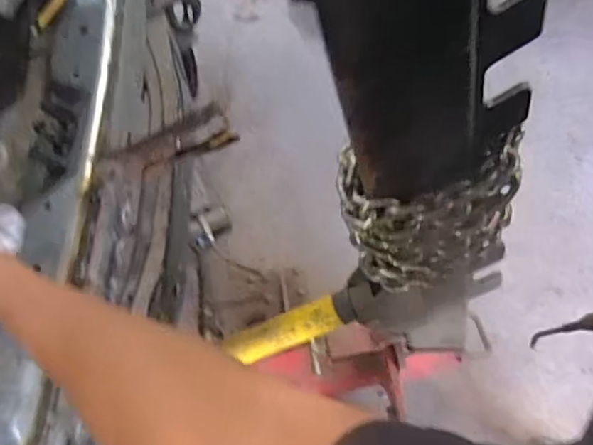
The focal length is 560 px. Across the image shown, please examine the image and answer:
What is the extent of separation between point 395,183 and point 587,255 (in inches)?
42.12

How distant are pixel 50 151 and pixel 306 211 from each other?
89.1cm

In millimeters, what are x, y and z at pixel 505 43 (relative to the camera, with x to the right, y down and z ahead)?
(180, -154, 482)

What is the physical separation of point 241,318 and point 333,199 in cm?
46.1

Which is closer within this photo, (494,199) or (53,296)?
(53,296)

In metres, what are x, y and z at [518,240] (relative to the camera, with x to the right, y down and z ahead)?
(0.571, 0.047, 1.435)

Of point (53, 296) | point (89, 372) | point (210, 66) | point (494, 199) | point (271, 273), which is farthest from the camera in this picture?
point (210, 66)

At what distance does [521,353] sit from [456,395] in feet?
0.595

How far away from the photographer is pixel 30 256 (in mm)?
656

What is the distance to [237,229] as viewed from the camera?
1489mm

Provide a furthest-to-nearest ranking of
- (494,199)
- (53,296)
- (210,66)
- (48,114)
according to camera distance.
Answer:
(210,66) → (48,114) → (494,199) → (53,296)

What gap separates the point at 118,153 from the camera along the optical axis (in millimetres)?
645

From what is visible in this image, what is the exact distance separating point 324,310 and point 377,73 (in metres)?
0.531

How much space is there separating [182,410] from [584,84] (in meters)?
1.765

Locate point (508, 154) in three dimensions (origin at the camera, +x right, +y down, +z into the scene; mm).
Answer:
(226, -73, 596)

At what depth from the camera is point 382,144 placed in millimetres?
535

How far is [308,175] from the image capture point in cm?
159.8

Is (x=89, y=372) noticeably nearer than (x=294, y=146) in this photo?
Yes

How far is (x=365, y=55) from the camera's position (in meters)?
0.432

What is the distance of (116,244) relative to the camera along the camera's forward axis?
73.9cm

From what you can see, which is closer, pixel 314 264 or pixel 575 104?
pixel 314 264

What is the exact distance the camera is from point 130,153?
64.9 centimetres

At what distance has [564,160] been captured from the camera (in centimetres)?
156.9
